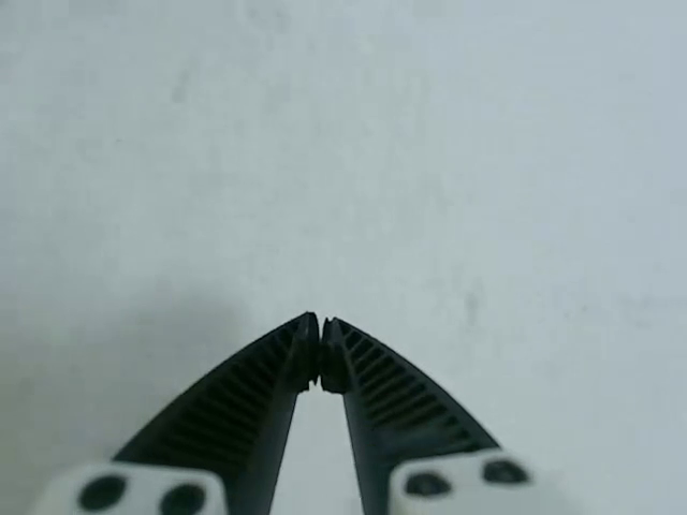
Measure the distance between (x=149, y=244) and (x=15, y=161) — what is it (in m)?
0.052

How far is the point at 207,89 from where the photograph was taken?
0.642 ft

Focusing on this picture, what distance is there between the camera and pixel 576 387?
20.9cm

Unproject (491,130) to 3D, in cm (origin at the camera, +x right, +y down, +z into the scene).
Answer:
(6.4, -6.1, 23.3)

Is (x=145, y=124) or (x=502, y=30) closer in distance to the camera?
(x=145, y=124)

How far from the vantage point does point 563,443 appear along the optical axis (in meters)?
0.200

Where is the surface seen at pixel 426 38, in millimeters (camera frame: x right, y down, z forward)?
(33, -106, 235)

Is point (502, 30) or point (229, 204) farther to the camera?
point (502, 30)

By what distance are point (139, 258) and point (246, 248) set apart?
0.037 metres

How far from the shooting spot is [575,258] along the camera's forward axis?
226mm

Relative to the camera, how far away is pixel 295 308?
0.596 ft

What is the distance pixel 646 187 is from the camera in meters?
0.255

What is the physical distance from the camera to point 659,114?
0.276m

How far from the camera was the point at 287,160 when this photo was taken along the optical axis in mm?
197

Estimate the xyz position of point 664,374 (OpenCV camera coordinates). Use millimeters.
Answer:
(142, 54, 225)

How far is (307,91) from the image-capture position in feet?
0.684

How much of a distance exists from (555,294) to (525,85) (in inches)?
4.30

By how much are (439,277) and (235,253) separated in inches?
3.27

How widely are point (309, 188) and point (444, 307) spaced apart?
2.90 inches

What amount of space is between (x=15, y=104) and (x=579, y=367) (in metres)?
0.243
